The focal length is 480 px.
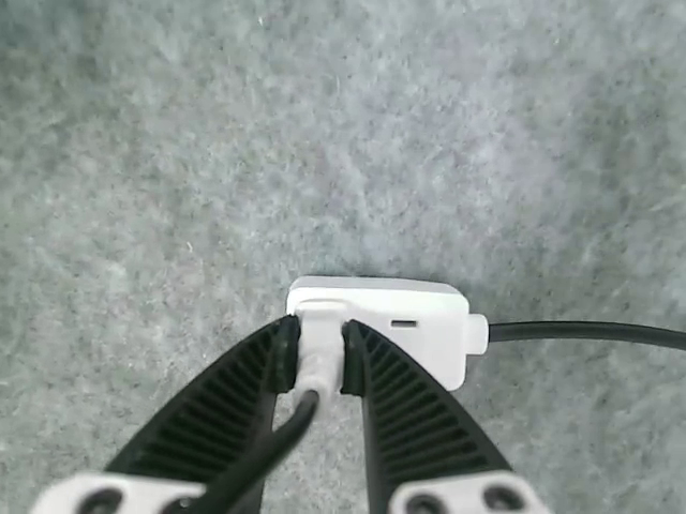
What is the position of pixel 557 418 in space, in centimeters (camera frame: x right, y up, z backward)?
(6.7, -5.2, -15.8)

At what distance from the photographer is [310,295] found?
13.6 centimetres

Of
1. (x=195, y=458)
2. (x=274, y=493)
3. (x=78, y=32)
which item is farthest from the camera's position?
(x=274, y=493)

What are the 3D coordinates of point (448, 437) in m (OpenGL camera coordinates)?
(0.017, -0.033, -0.088)

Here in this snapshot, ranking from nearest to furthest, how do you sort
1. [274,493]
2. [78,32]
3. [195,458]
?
[195,458] → [78,32] → [274,493]

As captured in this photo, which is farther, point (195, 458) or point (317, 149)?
point (317, 149)

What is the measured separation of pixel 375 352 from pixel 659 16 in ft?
0.406

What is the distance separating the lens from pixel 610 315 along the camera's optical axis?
153 millimetres

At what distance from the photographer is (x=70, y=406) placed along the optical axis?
0.146 metres

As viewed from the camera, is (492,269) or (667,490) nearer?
(492,269)

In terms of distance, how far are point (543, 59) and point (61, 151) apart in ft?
0.444

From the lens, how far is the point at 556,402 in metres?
0.157

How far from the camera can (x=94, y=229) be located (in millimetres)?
136

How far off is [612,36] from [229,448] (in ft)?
0.472

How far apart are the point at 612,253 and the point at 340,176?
3.41 inches

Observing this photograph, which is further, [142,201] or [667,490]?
[667,490]

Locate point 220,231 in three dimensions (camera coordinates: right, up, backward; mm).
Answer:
(-38, 7, -139)

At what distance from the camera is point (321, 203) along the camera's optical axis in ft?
0.457

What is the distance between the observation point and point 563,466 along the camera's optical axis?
16.2cm

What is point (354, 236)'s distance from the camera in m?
0.142

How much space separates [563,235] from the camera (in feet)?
0.481

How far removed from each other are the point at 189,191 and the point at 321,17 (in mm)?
59
